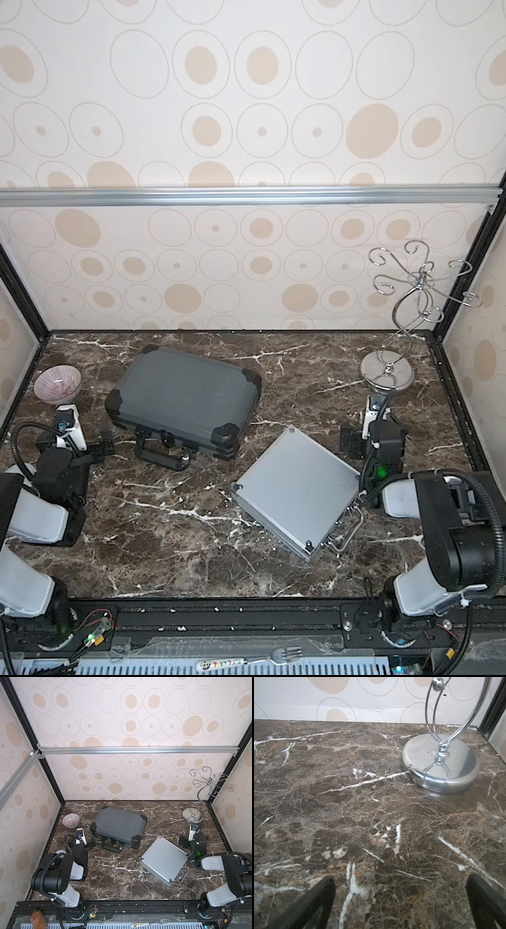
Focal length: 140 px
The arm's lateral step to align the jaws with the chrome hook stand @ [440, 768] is 67mm to the right.
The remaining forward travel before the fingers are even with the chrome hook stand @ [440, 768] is 176mm.
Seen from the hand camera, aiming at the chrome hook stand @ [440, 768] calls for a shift up.
